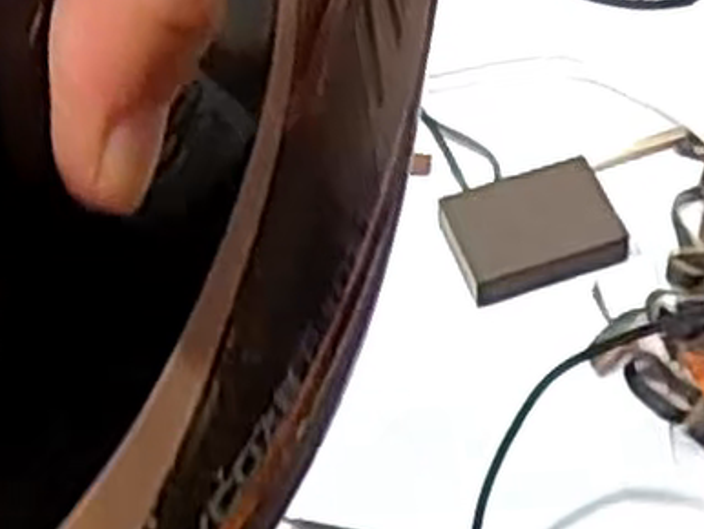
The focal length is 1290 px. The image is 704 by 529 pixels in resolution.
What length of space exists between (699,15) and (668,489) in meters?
0.37

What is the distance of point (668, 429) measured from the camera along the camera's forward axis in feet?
2.31

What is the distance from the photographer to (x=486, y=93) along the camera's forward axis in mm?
843

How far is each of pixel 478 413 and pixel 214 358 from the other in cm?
56.3

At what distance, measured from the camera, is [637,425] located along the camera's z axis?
70.6 cm

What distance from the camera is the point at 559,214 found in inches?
30.56

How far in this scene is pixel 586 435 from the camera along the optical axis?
2.310 feet

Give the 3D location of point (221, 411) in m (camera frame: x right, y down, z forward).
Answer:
(-0.019, 0.021, 0.193)

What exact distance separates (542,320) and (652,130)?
160 mm

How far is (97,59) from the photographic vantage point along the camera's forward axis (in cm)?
14.9

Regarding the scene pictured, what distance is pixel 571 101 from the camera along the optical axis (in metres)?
0.85

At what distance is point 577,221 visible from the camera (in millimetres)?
774

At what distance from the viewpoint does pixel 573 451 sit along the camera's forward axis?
2.296 feet

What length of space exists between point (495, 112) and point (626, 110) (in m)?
0.09

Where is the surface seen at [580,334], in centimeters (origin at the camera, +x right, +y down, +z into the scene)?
(13.4, 4.1, 76.4)

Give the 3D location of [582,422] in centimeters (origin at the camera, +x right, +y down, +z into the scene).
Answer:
(12.4, 8.4, 70.7)
